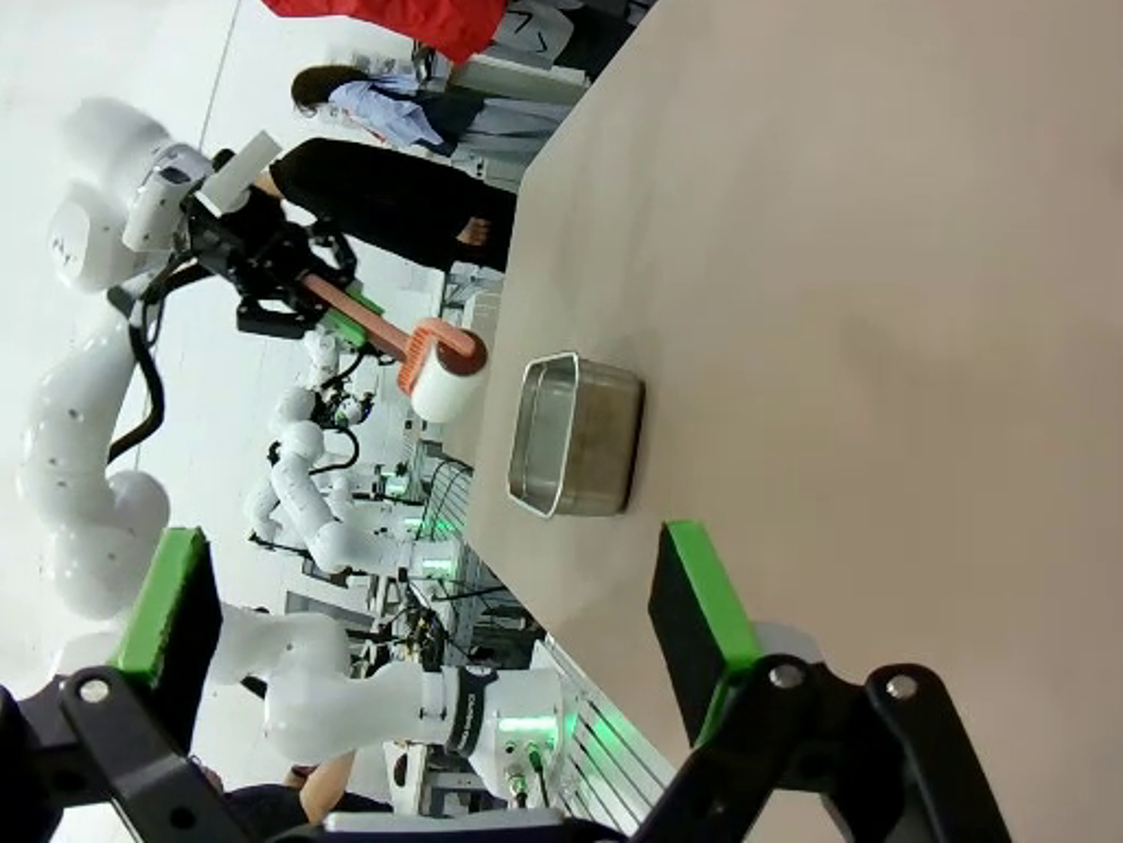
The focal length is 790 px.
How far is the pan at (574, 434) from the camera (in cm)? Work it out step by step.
Actual size ~ 11.4 cm
Opposite edges: (564, 515), (588, 359)
Size in pixels = sqrt((588 - 564)**2 + (515 - 359)**2) = 158 px
Depth = focal length * actual size / size in pixels = 790 * 11.4 / 158 = 57.0 cm
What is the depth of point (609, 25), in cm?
233.3
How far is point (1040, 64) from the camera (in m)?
0.222
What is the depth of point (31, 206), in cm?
417.3
